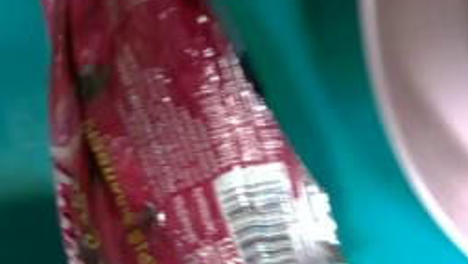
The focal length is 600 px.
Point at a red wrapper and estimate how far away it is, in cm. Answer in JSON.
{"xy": [177, 168], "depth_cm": 12.1}
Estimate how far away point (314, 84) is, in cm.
13.5
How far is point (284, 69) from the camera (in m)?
0.134
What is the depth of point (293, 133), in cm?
13.9
